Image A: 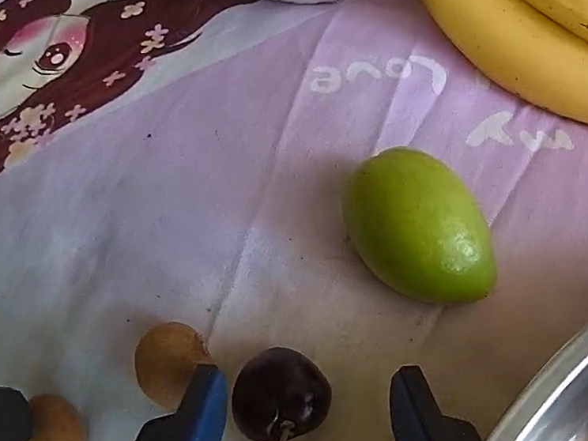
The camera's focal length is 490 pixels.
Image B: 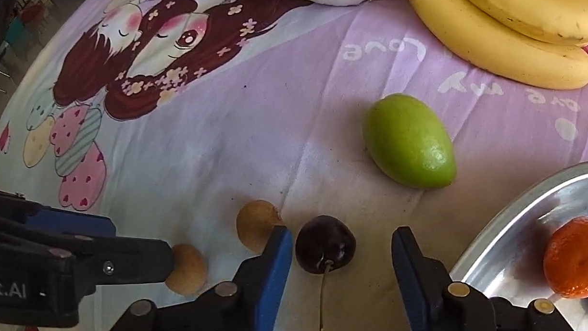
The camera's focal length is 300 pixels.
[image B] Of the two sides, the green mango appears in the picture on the right.
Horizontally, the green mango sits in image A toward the right.
